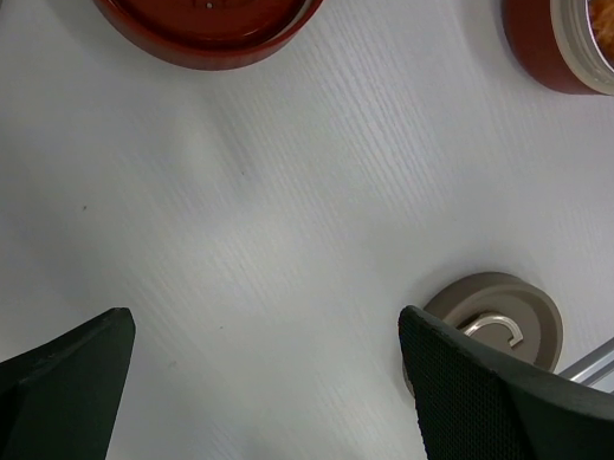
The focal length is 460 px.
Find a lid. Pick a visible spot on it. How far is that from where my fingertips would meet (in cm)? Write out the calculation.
Where the fingertips would meet: pixel (262, 319), depth ≈ 14.9 cm
Lid: pixel (201, 11), depth ≈ 20.0 cm
Ahead = object depth − fingertip depth = 20.0 − 14.9 = 5.1 cm
Right of the fingertips ≈ -2.6 cm
Down from the fingertips ≈ -12.8 cm
Total distance = √(ahead² + right² + down²) = √(5.1² + (-2.6)² + (-12.8)²) = 14.0 cm
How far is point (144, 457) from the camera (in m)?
0.299
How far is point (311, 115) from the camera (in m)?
0.255
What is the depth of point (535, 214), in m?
0.310
